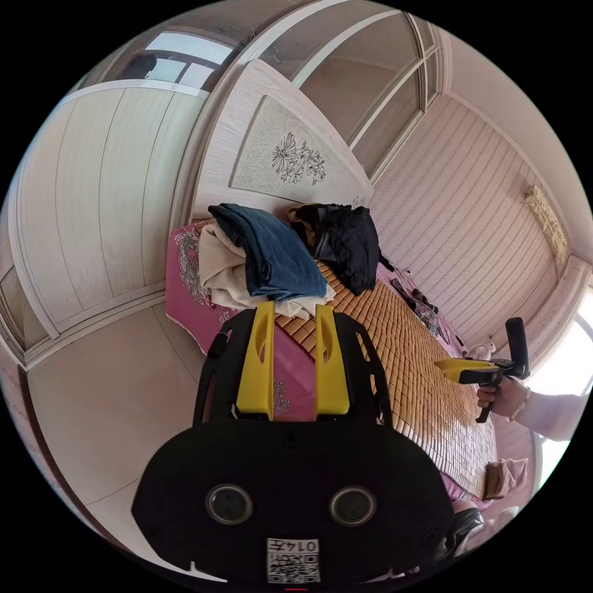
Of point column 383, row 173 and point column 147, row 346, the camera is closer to point column 147, row 346.
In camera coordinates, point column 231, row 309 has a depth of 384 millimeters.
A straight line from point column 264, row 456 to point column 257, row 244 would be 327 millimeters long.
